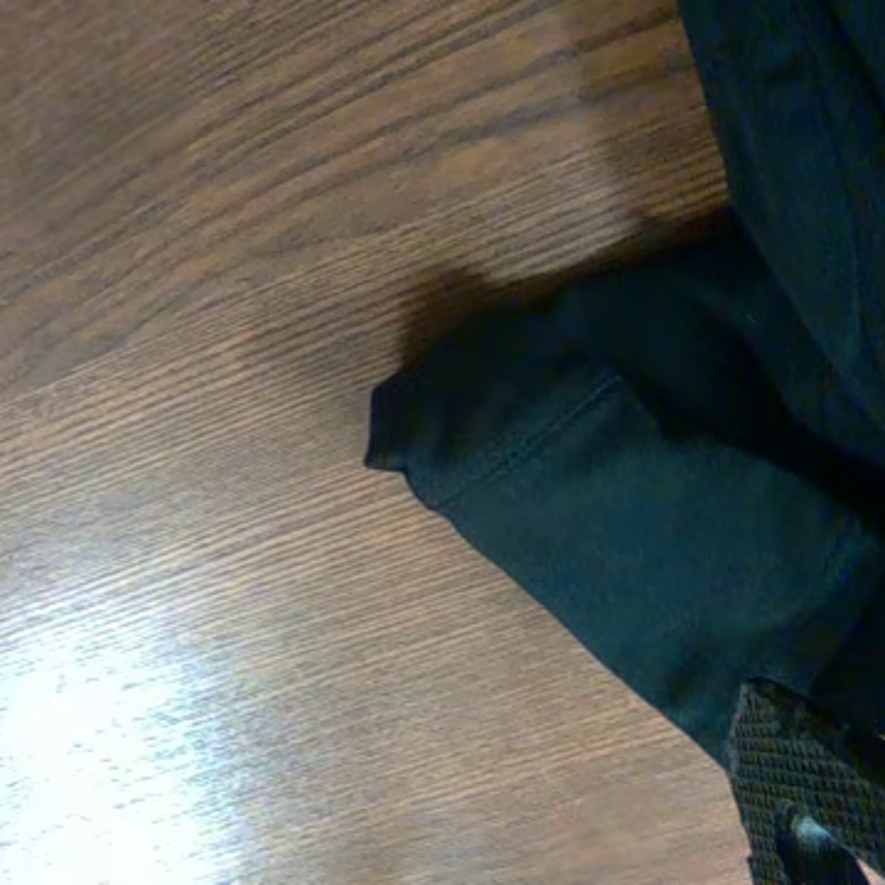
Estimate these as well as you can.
1. What's the distance from the claw tips to the dark garment at 780,453? Roughly is fine.
Around 13 cm, I'd say.
